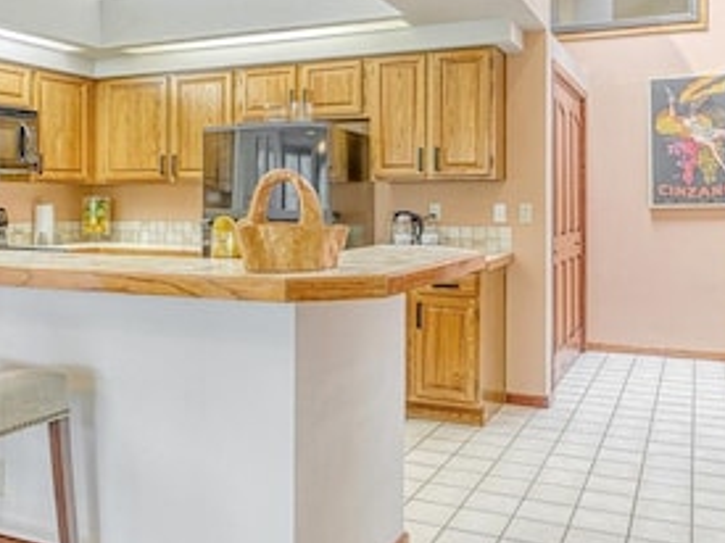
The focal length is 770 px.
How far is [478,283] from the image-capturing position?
4413mm

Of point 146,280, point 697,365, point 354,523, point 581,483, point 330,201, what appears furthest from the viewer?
point 697,365

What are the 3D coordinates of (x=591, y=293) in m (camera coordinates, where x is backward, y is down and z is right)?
(-6.47, 0.16, 1.87)

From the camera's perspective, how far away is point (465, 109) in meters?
4.50

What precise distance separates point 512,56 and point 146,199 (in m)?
2.92

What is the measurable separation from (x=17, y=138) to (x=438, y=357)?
2.93 metres

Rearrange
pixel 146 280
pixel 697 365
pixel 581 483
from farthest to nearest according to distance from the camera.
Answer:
pixel 697 365, pixel 581 483, pixel 146 280

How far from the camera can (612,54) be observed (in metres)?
6.24

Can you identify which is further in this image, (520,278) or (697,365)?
(697,365)

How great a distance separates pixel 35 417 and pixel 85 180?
384 cm

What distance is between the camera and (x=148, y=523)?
218 cm

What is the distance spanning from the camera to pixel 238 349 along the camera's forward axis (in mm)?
2021

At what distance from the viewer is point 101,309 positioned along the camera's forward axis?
218 cm

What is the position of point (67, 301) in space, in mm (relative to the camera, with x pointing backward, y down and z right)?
(-2233, 82, -860)

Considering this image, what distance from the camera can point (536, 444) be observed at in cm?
406

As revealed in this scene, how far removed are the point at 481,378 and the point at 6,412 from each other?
2935 millimetres

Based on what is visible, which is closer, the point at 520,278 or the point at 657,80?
the point at 520,278

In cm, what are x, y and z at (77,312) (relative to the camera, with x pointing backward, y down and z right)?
(-223, 11, -82)

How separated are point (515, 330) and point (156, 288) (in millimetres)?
3327

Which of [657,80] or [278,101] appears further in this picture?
[657,80]

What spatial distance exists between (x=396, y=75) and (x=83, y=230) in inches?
110

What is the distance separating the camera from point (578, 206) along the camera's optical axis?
619cm

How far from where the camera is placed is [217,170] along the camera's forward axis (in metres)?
4.75
